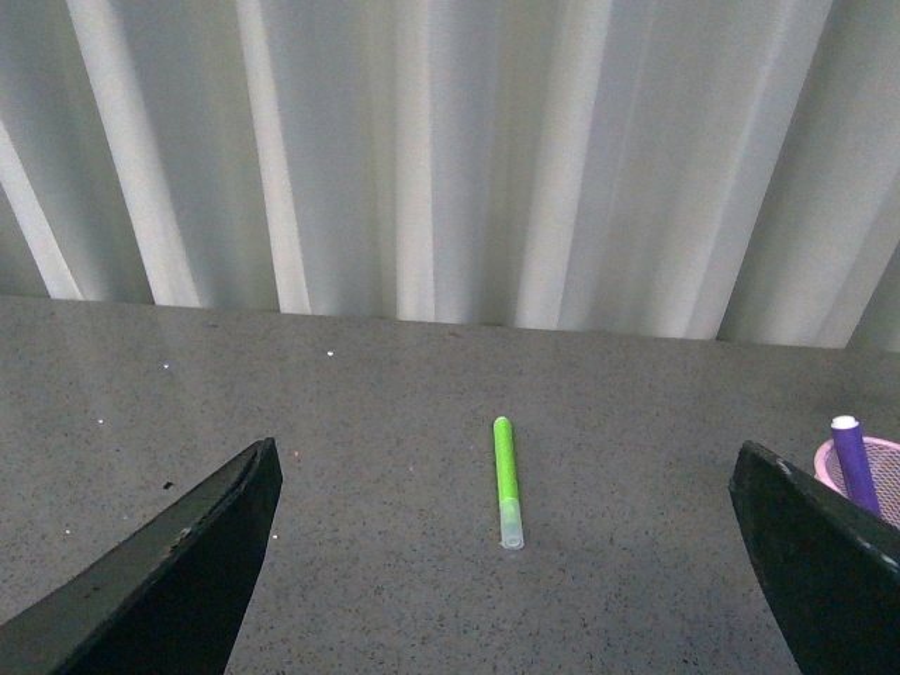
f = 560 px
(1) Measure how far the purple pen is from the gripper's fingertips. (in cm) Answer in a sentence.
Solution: The gap between the jaw tips and the purple pen is about 35.9 cm.
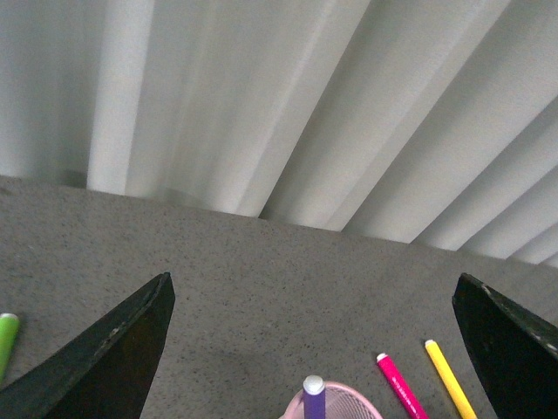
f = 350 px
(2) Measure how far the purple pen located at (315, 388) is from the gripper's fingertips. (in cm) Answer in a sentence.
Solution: The gap between the jaw tips and the purple pen located at (315, 388) is about 16.3 cm.
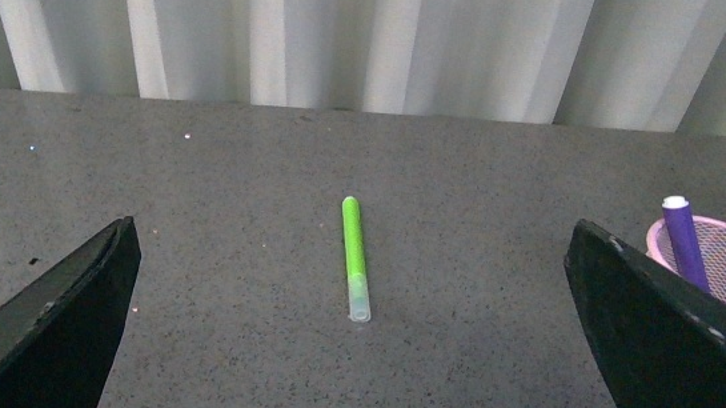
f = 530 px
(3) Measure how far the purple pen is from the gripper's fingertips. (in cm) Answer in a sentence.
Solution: The gap between the jaw tips and the purple pen is about 36.0 cm.
